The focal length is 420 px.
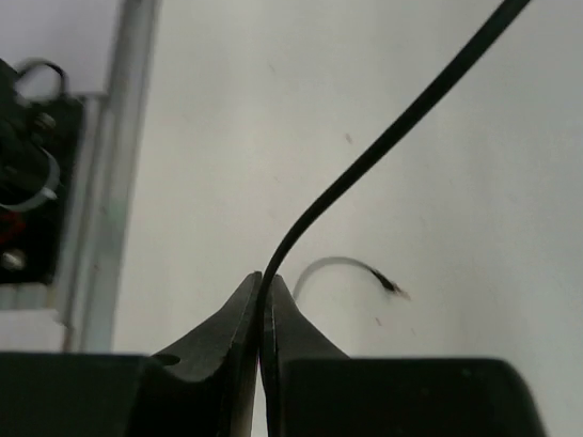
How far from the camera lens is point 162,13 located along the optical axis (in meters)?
0.45

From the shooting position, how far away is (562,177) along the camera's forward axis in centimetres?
36.1

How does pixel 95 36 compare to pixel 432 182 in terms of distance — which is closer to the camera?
pixel 432 182

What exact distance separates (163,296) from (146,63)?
0.24 metres

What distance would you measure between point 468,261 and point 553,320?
0.07 meters

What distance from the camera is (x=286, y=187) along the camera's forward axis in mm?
369

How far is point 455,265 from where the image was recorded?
337 millimetres

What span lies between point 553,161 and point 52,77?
48.1 cm

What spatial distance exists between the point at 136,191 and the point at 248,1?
24.1 centimetres

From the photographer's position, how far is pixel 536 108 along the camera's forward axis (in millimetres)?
387

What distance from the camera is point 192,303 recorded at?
13.15 inches

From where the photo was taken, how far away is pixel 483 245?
34.2cm

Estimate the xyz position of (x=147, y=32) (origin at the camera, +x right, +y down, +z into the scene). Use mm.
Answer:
(-152, -196, 446)

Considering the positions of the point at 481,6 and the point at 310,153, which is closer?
the point at 310,153

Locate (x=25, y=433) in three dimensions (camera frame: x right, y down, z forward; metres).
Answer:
(-0.020, 0.016, 0.029)

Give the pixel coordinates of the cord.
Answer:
[410,123]

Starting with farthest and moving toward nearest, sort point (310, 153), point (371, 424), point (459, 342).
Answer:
point (310, 153) → point (459, 342) → point (371, 424)

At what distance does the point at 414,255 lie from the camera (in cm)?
34.1
